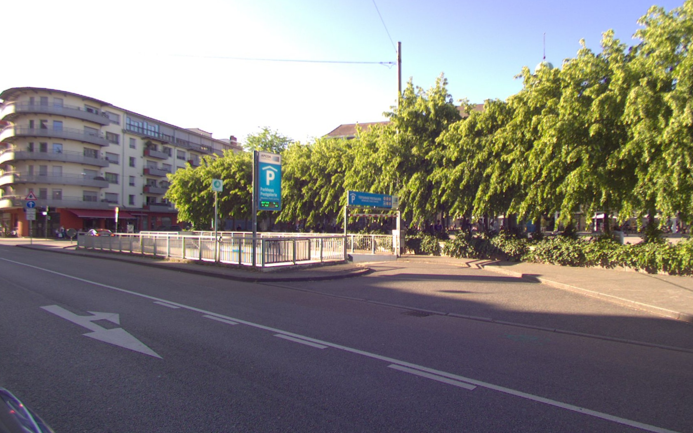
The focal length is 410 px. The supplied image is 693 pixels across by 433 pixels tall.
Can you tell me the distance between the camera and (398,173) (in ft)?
64.3

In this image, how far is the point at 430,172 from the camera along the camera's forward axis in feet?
62.3

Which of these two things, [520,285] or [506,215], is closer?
[520,285]

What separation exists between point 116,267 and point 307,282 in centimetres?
953

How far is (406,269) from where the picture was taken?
1530 cm

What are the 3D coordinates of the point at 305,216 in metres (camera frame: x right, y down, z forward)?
(-2.85, 0.00, 28.82)

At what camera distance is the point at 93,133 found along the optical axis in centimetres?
5730

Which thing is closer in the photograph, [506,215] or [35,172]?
[506,215]

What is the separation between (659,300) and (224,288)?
9.77 m

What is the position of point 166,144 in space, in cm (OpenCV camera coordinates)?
(-2958, -1140, 6860)

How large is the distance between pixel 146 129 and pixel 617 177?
68.0 metres

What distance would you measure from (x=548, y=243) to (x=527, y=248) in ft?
2.77

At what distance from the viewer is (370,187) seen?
23104 millimetres

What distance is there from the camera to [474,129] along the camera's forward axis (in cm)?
1711

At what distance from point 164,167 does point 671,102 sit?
72.0 meters

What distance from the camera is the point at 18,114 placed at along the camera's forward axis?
51.7m

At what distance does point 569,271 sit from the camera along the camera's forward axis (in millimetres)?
12458

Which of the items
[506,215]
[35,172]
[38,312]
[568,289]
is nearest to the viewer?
[38,312]

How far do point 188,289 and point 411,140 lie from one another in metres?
12.9

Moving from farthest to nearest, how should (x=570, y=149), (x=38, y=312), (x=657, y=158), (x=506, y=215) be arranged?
(x=506, y=215) → (x=570, y=149) → (x=657, y=158) → (x=38, y=312)

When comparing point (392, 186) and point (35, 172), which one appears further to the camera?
point (35, 172)

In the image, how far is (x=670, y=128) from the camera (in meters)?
9.80

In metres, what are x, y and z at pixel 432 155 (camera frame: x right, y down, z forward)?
(3.81, -2.62, 18.08)
